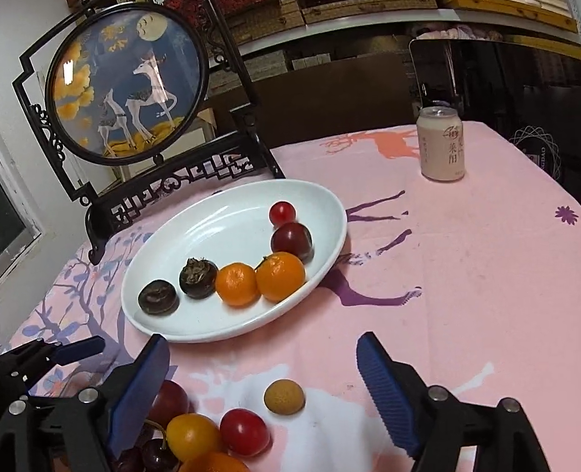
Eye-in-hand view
The spot at (x=440, y=367) is at a depth of 15.1 cm.
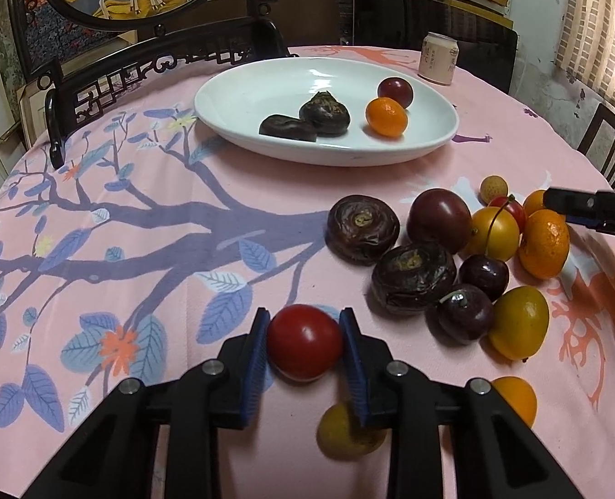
The spot at (x=281, y=6) is at a depth of 76.8 cm.
